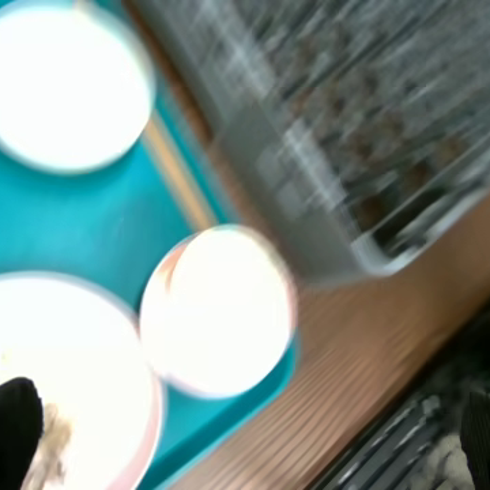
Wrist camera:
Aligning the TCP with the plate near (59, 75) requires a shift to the left.
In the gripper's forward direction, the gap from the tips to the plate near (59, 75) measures 260 mm.
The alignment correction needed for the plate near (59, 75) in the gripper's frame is 136 mm to the left and 44 mm up.
